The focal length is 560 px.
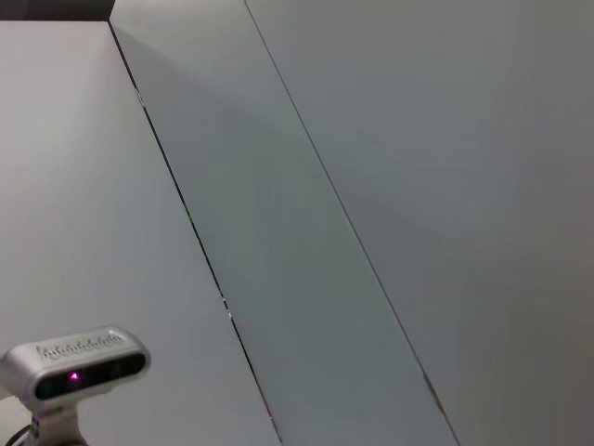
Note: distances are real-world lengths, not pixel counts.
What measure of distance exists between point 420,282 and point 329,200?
17.4 cm

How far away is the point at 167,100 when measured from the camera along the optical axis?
1064mm

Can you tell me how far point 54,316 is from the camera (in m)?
0.893

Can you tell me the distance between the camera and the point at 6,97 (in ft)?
3.315

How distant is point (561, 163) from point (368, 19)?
0.883 ft

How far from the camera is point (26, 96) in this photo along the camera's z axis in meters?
1.029

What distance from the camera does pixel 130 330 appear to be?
3.084 ft

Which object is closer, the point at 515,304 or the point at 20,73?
the point at 515,304

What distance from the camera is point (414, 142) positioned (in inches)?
24.32

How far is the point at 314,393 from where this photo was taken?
0.873 m

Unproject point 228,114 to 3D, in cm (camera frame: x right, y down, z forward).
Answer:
(-12.0, -17.6, 90.5)

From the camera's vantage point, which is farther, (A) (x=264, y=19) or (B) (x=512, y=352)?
(A) (x=264, y=19)

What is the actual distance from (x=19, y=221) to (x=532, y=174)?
79.1cm

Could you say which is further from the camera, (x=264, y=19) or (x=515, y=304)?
(x=264, y=19)

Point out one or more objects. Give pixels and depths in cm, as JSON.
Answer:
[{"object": "wall", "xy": [418, 186], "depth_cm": 62.6}]

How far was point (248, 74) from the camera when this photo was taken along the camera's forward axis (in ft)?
2.757

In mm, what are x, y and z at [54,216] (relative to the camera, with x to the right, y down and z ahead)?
(-421, -12, 960)

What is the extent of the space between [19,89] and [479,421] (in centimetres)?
93.5
